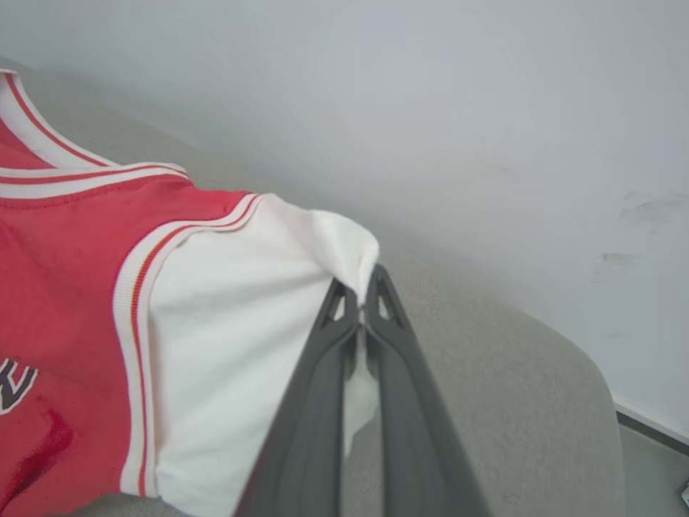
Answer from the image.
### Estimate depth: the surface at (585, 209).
475 millimetres.

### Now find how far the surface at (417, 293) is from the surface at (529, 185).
259 millimetres.

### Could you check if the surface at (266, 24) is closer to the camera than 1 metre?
Yes.

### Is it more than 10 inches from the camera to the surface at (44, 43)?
Yes.

